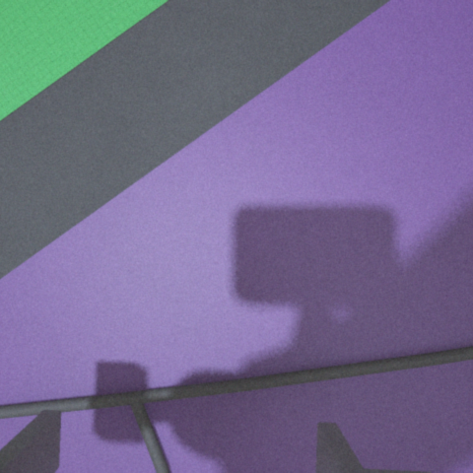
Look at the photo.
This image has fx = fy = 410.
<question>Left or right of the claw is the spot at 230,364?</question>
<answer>right</answer>
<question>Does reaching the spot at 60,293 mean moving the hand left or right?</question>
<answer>left</answer>
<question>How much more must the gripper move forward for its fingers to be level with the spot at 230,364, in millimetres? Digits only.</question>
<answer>52</answer>
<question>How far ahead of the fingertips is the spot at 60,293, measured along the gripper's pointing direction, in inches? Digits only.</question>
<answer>2.1</answer>
